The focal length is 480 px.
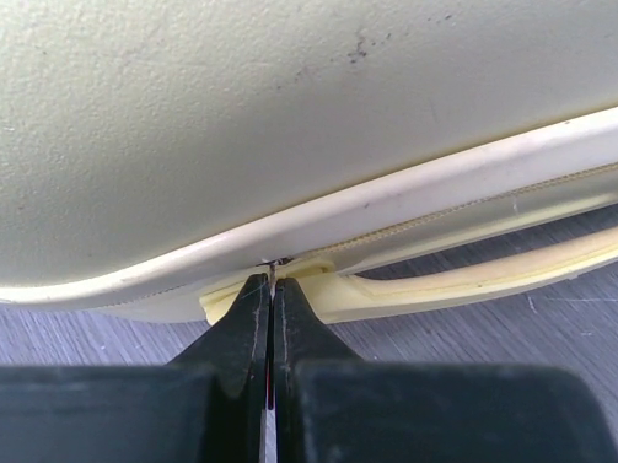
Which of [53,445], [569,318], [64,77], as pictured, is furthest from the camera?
[569,318]

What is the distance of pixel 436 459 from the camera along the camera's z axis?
0.031 meters

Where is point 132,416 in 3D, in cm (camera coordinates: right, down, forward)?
(-1.2, 1.3, 3.2)

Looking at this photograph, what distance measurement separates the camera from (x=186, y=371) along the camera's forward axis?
0.124ft

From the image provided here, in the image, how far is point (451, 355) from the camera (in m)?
0.232

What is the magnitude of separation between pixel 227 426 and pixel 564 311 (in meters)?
0.228

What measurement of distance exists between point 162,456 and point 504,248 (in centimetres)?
23.9

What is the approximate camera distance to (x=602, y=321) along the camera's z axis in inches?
9.11

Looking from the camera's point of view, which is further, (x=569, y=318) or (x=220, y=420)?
(x=569, y=318)

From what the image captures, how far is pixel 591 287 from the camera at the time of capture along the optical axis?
23.6 centimetres

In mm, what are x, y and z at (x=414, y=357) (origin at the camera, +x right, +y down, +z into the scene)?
(50, 60, 233)

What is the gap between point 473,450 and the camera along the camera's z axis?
3.2 centimetres

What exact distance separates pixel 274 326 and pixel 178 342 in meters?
0.154

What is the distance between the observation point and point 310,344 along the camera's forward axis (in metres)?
0.091

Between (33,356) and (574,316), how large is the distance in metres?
0.272

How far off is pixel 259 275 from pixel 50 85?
0.074 m

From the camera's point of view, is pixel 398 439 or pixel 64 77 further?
pixel 64 77

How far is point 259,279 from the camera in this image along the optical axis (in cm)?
13.7

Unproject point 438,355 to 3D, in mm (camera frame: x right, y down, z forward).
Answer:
(61, 59, 232)

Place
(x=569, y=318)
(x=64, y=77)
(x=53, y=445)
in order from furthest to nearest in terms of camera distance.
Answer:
(x=569, y=318)
(x=64, y=77)
(x=53, y=445)

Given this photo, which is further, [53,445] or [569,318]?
[569,318]

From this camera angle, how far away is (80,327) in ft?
0.819
